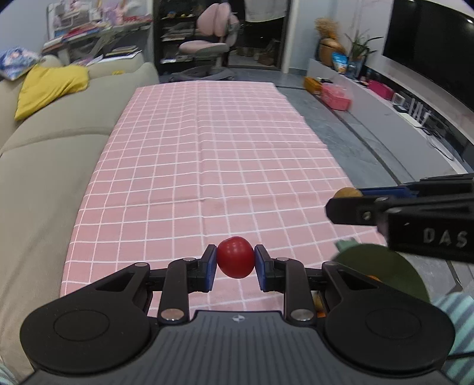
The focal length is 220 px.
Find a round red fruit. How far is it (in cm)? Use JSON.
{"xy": [236, 257], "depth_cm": 13.6}
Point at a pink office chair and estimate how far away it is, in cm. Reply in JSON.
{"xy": [208, 22], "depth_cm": 166.3}
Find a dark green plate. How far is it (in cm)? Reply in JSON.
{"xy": [385, 269], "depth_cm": 26.7}
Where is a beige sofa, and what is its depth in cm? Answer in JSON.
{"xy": [56, 142], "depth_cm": 52.5}
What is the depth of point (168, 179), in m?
0.44
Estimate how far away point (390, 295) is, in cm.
6.0
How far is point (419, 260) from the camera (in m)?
0.76
